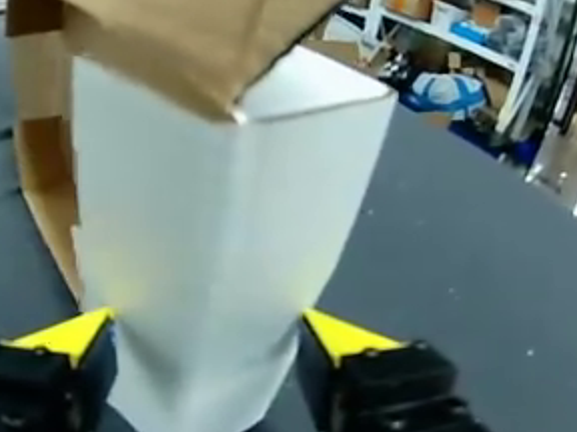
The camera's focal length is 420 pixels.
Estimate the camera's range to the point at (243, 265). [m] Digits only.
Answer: 0.079
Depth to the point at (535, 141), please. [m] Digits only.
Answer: 2.323
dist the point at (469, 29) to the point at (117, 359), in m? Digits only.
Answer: 2.731
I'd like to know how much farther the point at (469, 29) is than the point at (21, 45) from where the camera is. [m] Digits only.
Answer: 2.074
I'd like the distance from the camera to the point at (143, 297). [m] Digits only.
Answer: 0.093
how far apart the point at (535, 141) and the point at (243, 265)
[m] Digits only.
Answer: 2.793
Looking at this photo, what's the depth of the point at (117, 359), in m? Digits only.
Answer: 0.114
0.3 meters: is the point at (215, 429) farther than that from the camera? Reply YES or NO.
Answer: NO.
